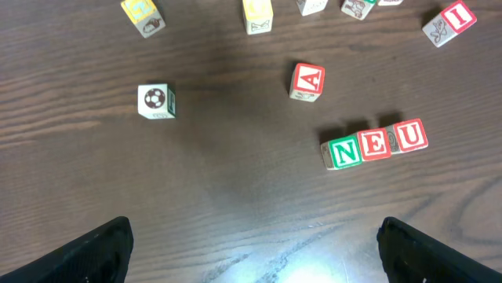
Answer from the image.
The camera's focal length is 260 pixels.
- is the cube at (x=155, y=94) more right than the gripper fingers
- No
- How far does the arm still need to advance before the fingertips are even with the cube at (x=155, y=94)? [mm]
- 182 millimeters
